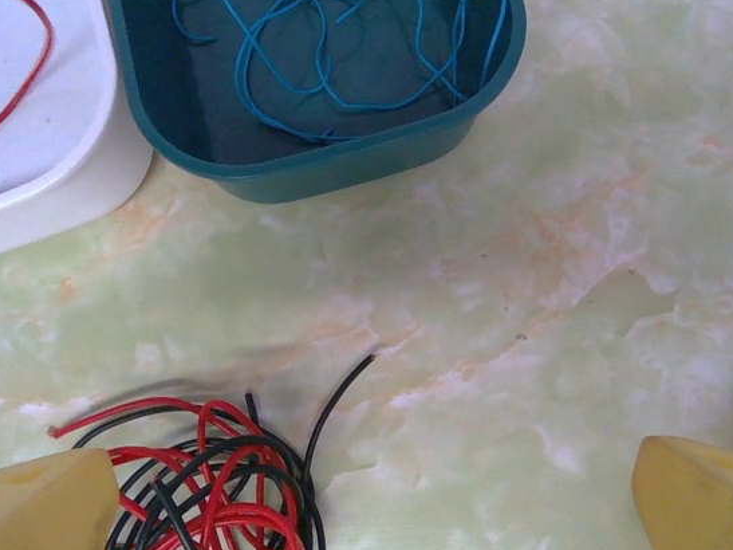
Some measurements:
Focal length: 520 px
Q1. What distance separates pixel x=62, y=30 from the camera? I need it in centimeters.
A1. 28.8 cm

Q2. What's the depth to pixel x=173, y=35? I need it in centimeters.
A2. 27.2 cm

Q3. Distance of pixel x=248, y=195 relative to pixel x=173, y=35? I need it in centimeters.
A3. 10.9 cm

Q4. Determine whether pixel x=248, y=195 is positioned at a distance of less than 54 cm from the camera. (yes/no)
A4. yes

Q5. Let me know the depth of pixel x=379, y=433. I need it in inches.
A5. 9.4 in

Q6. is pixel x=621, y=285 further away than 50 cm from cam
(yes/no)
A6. no

